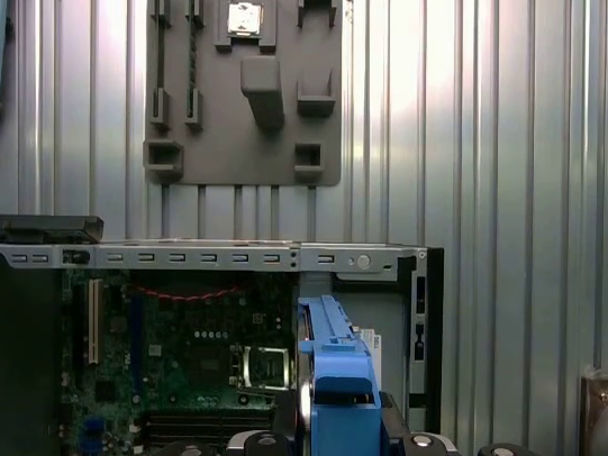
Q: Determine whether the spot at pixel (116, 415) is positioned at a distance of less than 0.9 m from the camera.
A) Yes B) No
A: A
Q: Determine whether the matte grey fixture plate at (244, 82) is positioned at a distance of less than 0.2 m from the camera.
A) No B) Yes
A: A
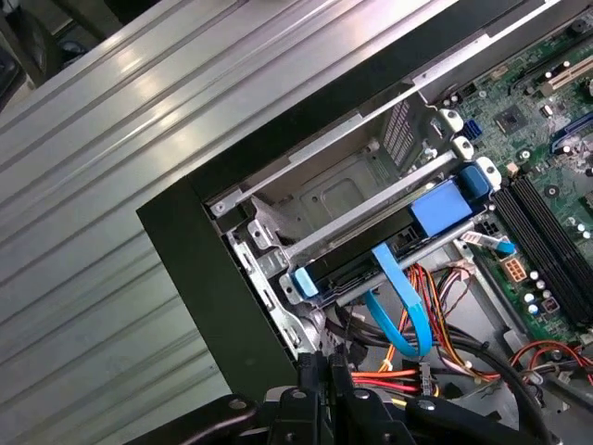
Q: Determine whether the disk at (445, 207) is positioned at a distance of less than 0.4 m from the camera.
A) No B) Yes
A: B
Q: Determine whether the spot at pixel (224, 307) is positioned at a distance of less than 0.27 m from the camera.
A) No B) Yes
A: B
